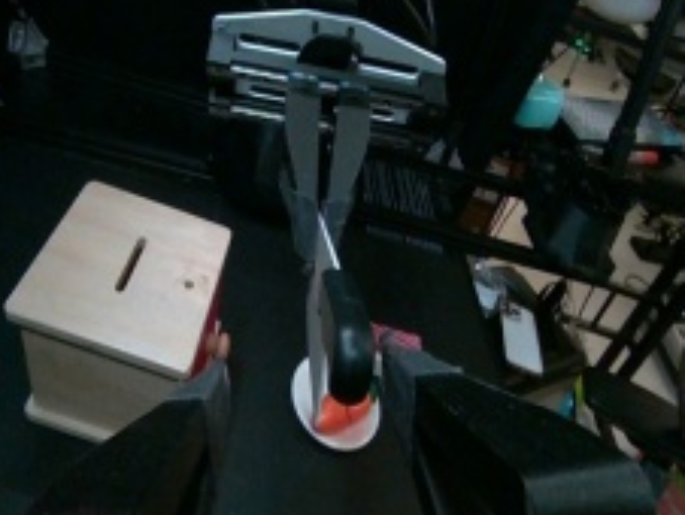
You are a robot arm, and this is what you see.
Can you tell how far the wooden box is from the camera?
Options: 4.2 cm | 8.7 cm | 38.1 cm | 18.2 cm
38.1 cm
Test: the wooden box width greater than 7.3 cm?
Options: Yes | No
Yes
